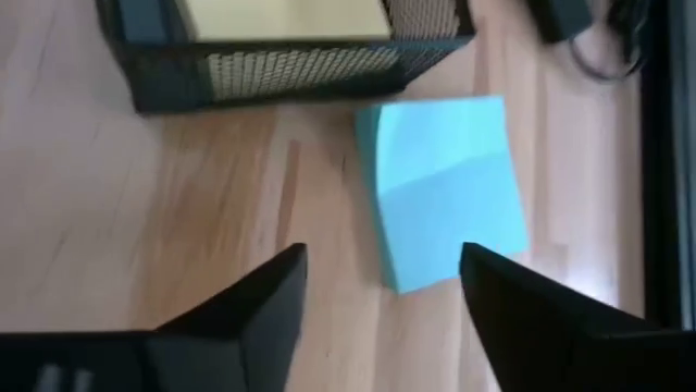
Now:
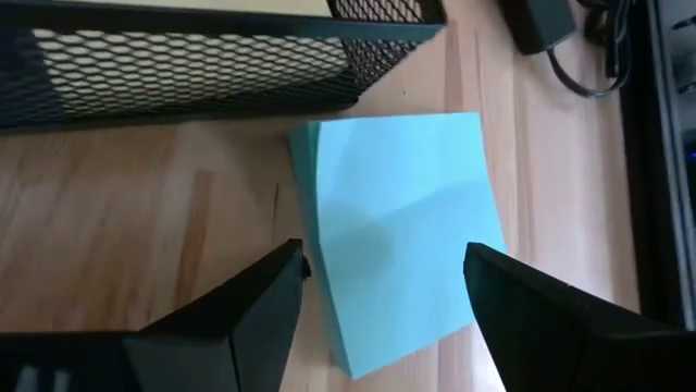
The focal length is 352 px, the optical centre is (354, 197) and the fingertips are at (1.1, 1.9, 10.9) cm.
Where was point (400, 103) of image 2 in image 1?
[438, 87]
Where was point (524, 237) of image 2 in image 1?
[539, 195]
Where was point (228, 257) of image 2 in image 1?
[312, 203]
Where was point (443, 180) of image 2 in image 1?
[471, 150]
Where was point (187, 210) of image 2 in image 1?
[284, 168]
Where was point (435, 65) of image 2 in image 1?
[467, 54]
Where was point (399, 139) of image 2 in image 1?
[437, 117]
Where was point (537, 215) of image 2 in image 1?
[552, 180]
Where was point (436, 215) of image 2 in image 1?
[466, 179]
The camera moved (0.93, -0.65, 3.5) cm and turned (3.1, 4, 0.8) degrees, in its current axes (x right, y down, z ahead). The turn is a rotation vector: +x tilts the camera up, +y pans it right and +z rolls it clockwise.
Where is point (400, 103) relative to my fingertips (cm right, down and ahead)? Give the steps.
In image 1: (438, 87)
Lens distortion: small
Corrected for the turn = (438, 87) rotated by (-3.1, -4, -0.8) degrees = (410, 108)
Parallax in x = 410 - 400 = 10 px
Pixels from centre = 410 - 354 = 56 px
Depth = (focal length × move right - pixels from centre × move ahead) / parallax = (352 × 0.93 - 56 × 3.5) / 10 = (327.36 - 196) / 10 = 131.36 / 10 = 13.1 cm
Right of the camera = (x - centre x) × depth / focal length = (400 - 354) × 13.1 / 352 = 1.7 cm
Down from the camera = (y - centre y) × depth / focal length = (103 - 197) × 13.1 / 352 = -3.5 cm
From the fingertips = (right, down, depth) - fingertips = (1.7, -3.5, 13.1) - (1.1, 1.9, 10.9) = (0.6, -5.4, 2.2) cm
Is that point where the fingertips would close? no
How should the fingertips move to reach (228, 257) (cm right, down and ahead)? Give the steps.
In image 1: (312, 203)
Lens distortion: small
Corrected for the turn = (312, 203) rotated by (-3.1, -4, -0.8) degrees = (287, 223)
Parallax in x = 287 - 228 = 59 px
Pixels from centre = 287 - 354 = -67 px
Depth = (focal length × move right - pixels from centre × move ahead) / parallax = (352 × 0.93 - (-67) × 3.5) / 59 = (327.36 - (-234.5)) / 59 = 561.86 / 59 = 9.5 cm
Right of the camera = (x - centre x) × depth / focal length = (228 - 354) × 9.5 / 352 = -3.4 cm
Down from the camera = (y - centre y) × depth / focal length = (257 - 197) × 9.5 / 352 = 1.6 cm
From the fingertips = (right, down, depth) - fingertips = (-3.4, 1.6, 9.5) - (1.1, 1.9, 10.9) = (-4.5, -0.3, -1.4) cm
Is that point where the fingertips would close? maybe
